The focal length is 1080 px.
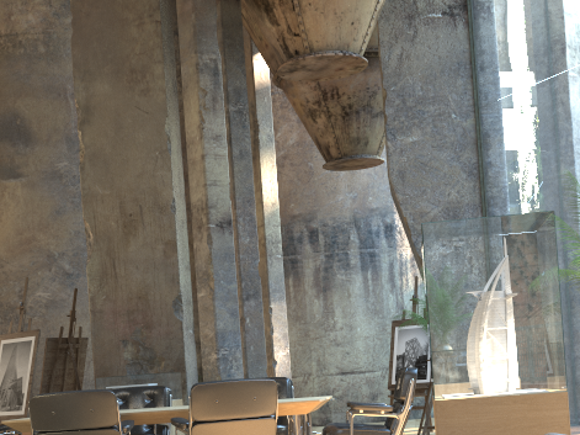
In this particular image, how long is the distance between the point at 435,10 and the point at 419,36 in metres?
0.31

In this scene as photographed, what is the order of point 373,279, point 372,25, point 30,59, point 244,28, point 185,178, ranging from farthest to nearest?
point 185,178
point 30,59
point 373,279
point 244,28
point 372,25

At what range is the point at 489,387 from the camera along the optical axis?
1295 inches

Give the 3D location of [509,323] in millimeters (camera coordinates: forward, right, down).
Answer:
(33860, 6773, 3299)

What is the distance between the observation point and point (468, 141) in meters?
11.6

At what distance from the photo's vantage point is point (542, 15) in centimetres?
4727

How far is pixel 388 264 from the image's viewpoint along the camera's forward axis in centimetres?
1877

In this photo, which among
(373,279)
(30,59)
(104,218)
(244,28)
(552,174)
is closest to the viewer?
(104,218)

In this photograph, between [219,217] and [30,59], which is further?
[30,59]

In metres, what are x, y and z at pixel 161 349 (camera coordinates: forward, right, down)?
(12.22, -1.46, 1.49)

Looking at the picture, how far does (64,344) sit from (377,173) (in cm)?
790

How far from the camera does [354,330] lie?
18.5 m

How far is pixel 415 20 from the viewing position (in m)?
11.9

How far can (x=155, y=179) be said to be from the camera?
41.0ft

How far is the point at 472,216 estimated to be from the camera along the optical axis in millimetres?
11510

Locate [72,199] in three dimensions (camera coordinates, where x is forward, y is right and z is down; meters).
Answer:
(19.64, -3.95, -0.33)

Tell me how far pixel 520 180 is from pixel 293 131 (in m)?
35.9

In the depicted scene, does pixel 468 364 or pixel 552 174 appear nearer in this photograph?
pixel 468 364

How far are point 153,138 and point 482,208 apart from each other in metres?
3.80

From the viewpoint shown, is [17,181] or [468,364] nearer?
[17,181]

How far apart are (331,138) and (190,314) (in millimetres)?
3305

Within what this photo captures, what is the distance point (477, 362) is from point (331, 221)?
14.9 m

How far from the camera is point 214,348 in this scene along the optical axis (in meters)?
11.3
